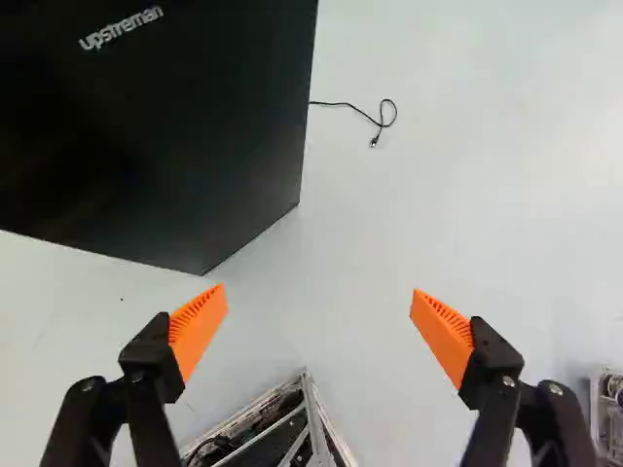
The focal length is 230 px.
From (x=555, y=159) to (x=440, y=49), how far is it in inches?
34.19

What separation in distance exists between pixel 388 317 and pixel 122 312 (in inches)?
37.01

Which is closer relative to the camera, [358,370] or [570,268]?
[358,370]

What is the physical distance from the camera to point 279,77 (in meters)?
0.352

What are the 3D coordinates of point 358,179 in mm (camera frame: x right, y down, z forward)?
(164, -292, 1045)

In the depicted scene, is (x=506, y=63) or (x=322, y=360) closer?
(x=322, y=360)

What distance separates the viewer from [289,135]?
0.504m

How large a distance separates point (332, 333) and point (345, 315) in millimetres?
80

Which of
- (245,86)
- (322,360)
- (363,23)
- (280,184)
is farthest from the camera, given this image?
(363,23)

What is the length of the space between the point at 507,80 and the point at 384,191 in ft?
3.552

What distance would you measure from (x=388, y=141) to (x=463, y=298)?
780 millimetres

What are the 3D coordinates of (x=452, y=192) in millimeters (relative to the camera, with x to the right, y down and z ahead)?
(609, -247, 1093)

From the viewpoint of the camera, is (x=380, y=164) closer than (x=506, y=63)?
Yes

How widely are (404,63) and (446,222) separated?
0.892 meters

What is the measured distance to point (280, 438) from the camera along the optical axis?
496 millimetres

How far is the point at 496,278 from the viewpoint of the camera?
102.5cm

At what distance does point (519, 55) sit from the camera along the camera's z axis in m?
1.371

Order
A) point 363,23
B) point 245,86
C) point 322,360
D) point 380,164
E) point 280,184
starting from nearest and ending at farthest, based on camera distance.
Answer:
1. point 245,86
2. point 280,184
3. point 322,360
4. point 380,164
5. point 363,23

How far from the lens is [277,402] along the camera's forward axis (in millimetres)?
726

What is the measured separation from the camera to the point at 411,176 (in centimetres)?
108.3

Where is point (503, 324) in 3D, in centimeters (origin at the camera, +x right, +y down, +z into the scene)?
(76.8, 33.7, 98.4)

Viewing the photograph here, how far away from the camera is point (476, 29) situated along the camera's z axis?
137.3 cm

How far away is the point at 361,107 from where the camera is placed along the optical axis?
113.4 cm
